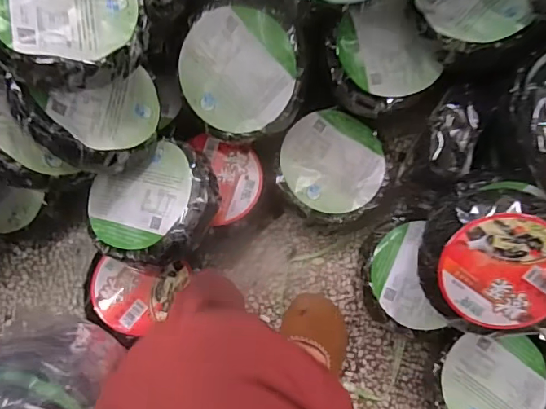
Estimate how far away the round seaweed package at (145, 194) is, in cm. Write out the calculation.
Edge pixels: (87, 202), (218, 202)
Real span ≈ 16.8 cm
Span in the image = 218 − 87 = 131 px
Focal length ≈ 470 px
Depth = focal length × real span / span in the image = 470 × 16.8 / 131 = 60.3 cm
